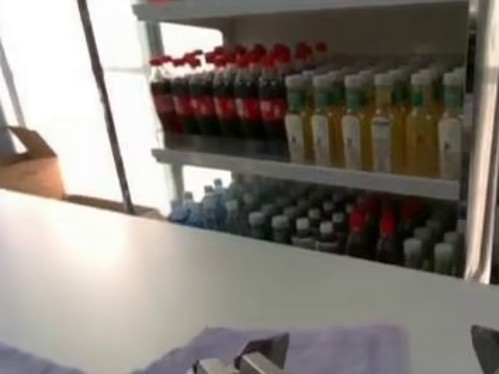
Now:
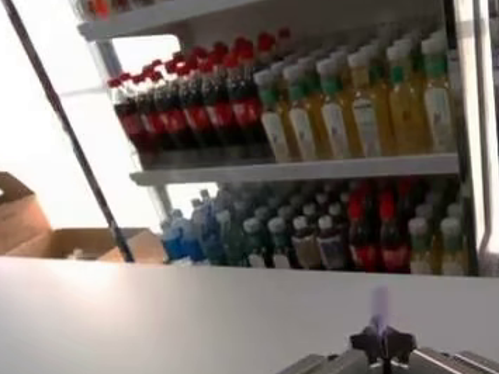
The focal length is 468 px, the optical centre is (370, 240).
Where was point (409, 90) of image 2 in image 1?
[426, 117]
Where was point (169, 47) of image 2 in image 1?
[212, 40]
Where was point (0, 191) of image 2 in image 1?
[25, 149]
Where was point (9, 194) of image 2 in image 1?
[32, 153]
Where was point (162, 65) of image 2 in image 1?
[202, 54]
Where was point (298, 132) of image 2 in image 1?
[316, 137]
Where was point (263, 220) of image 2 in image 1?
[268, 215]
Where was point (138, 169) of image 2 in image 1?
[160, 146]
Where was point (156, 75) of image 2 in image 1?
[195, 62]
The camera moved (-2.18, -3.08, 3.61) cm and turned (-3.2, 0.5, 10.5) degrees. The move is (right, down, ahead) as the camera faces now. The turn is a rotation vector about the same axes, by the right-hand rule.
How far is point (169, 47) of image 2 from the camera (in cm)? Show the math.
Match in image 1: (212, 40)
Lens distortion: small
Corrected for the turn = (212, 40) rotated by (3.2, -0.5, -10.5) degrees = (166, 42)
Parallax in y = 42 - 47 = -5 px, too small to triangulate
Depth ≈ 144.9 cm
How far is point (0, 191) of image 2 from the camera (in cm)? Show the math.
Match in image 1: (25, 149)
Lens distortion: small
Corrected for the turn = (25, 149) rotated by (3.2, -0.5, -10.5) degrees = (2, 187)
Parallax in y = 187 - 191 = -4 px, too small to triangulate
Depth ≈ 262.0 cm
